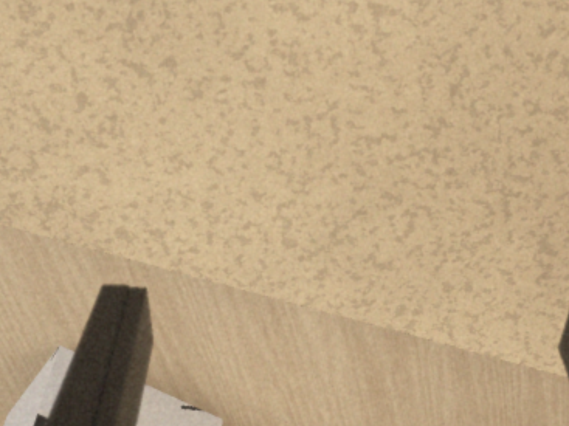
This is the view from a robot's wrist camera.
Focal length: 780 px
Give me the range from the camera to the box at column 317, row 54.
17.0 centimeters
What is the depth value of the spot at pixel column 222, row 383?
26.2 centimeters
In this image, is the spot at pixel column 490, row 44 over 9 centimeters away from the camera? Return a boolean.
True
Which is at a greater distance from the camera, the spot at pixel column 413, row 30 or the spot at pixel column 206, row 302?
The spot at pixel column 206, row 302
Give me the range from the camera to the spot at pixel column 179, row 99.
17.5 centimeters
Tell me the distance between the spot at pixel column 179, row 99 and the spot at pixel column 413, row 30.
5.4 centimeters
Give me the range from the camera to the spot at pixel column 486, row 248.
20.0 centimeters
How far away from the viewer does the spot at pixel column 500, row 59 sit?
17.1 centimeters
